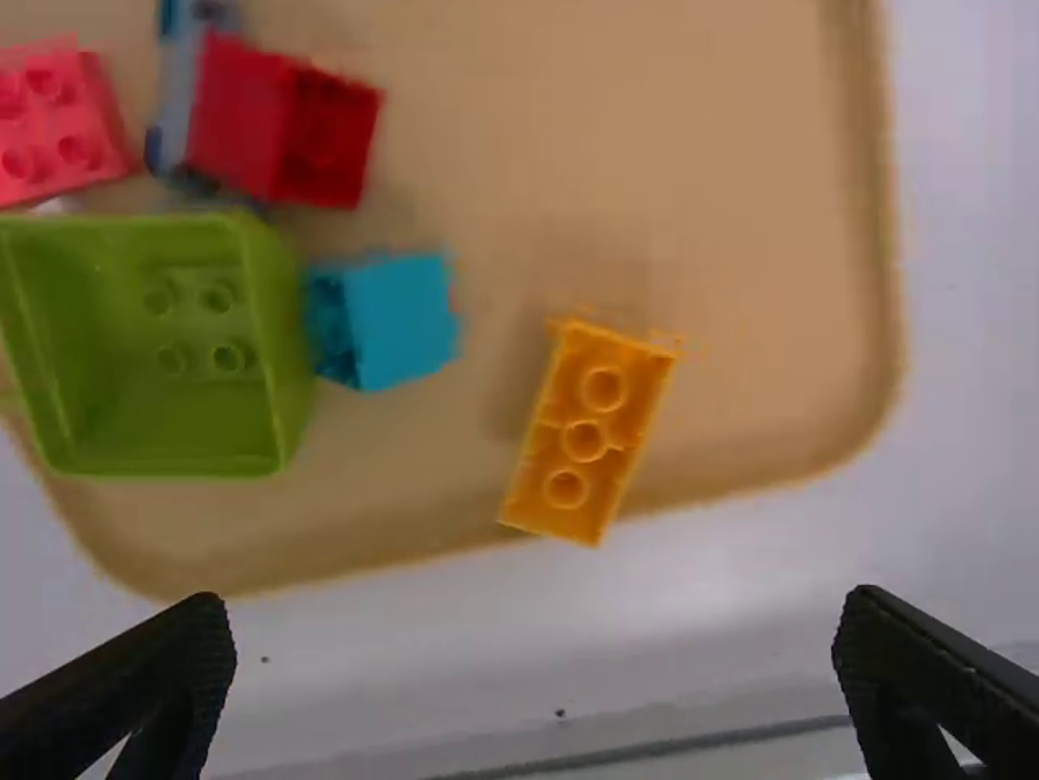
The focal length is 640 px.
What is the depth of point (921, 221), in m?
0.175
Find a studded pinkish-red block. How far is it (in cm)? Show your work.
Pixel: (59, 127)
Opposite edges: (47, 40), (70, 191)
Span in the image = sqrt((70 - 47)^2 + (191 - 40)^2) = 153 px
Real span: about 3.8 cm
Depth = focal length * real span / span in the image = 640 * 3.8 / 153 = 15.9 cm
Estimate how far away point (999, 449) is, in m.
0.199
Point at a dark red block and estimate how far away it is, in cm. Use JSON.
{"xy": [281, 127], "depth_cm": 14.6}
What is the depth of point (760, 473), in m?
0.200
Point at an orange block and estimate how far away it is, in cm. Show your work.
Pixel: (590, 428)
Opposite edges: (530, 418), (640, 451)
Span in the image = sqrt((640 - 530)^2 + (451 - 418)^2) = 115 px
Real span: about 3.2 cm
Depth = focal length * real span / span in the image = 640 * 3.2 / 115 = 17.8 cm
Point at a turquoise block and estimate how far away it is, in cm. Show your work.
Pixel: (388, 320)
Opposite edges: (307, 332), (455, 312)
Span in the image = sqrt((455 - 307)^2 + (332 - 312)^2) = 149 px
Real span: about 4.0 cm
Depth = focal length * real span / span in the image = 640 * 4.0 / 149 = 17.2 cm
